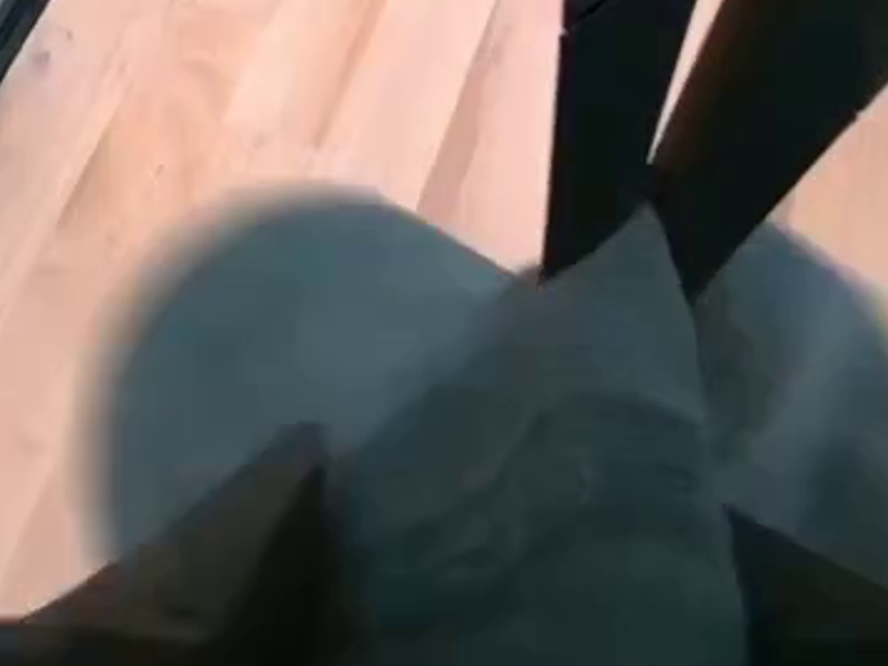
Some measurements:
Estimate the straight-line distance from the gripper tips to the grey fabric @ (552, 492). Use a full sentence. The distance separating the grey fabric @ (552, 492) from the fingertips is 3.5 centimetres.
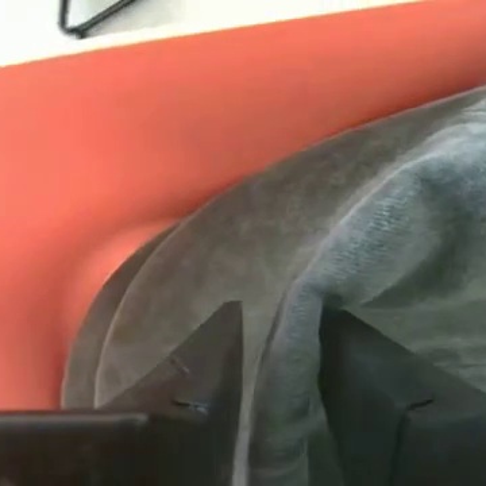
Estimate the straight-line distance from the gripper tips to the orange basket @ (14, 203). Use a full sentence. The distance separating the orange basket @ (14, 203) from the fingertips is 9.1 centimetres.
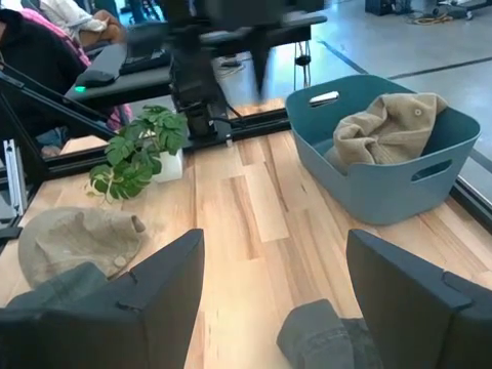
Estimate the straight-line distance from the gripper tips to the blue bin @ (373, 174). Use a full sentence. The distance separating the blue bin @ (373, 174) from the fingertips is 31.4 centimetres.
